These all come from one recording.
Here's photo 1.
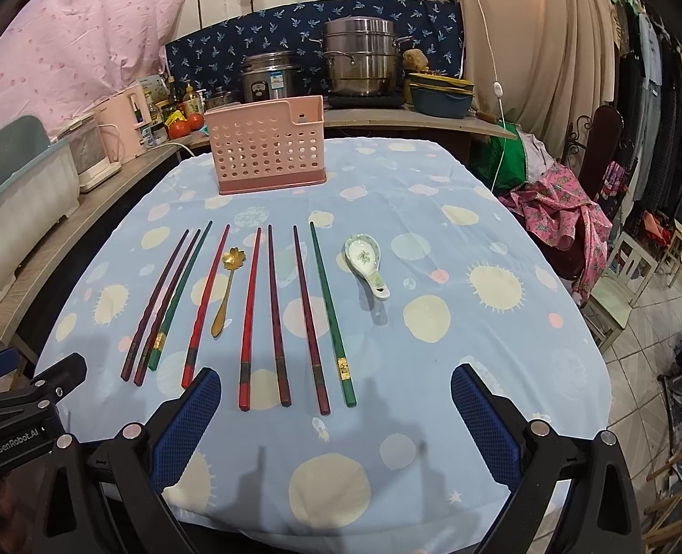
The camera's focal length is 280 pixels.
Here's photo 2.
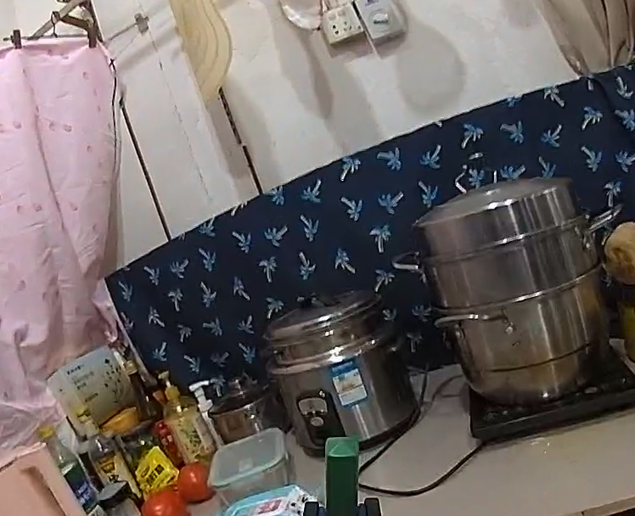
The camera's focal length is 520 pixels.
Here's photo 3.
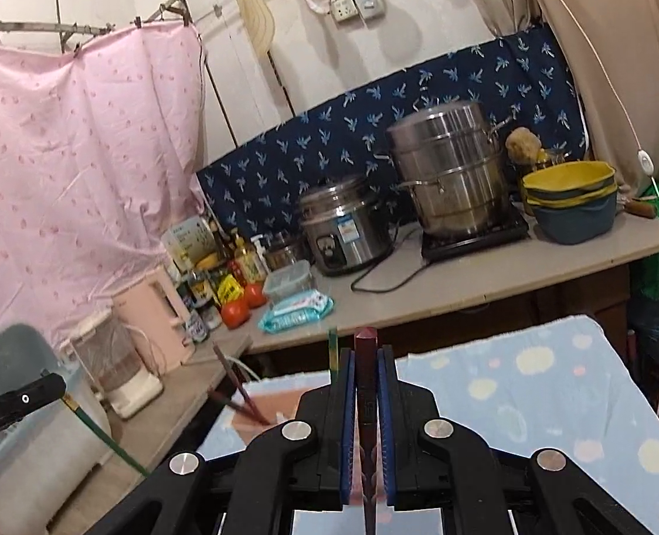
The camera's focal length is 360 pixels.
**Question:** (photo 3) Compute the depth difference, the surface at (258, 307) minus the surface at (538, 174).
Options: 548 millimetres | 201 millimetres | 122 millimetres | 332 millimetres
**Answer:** 332 millimetres

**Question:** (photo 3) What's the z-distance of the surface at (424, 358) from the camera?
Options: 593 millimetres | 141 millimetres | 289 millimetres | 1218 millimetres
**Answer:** 593 millimetres

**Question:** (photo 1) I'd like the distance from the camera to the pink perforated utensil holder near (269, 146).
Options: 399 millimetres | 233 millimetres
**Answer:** 399 millimetres

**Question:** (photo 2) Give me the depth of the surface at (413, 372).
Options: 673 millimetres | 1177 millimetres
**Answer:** 1177 millimetres

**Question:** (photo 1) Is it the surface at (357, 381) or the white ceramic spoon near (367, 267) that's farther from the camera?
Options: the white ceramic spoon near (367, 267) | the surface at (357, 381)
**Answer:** the white ceramic spoon near (367, 267)

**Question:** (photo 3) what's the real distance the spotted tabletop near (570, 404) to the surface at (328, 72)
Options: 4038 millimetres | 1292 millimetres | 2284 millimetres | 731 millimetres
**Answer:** 1292 millimetres

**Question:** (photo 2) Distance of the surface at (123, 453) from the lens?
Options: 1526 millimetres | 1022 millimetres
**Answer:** 1022 millimetres

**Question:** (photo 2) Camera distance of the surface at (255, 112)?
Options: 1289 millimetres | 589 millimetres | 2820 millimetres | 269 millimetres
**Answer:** 1289 millimetres

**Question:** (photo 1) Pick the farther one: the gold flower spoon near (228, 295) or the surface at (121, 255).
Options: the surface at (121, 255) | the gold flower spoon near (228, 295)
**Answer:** the surface at (121, 255)

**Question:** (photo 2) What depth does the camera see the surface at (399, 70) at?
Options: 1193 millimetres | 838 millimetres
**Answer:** 1193 millimetres

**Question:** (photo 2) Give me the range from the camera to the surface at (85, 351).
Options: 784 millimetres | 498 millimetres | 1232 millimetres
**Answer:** 1232 millimetres

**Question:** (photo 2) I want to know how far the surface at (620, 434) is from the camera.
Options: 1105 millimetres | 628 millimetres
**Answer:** 628 millimetres

